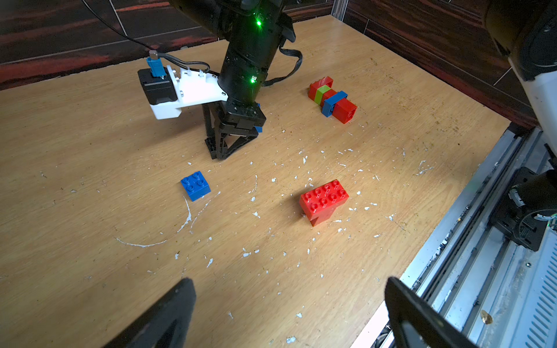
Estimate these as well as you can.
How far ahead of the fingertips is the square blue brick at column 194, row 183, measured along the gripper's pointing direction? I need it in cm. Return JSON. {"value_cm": 20.3}
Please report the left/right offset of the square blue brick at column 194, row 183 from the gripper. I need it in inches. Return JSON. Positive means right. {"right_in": -5.5}
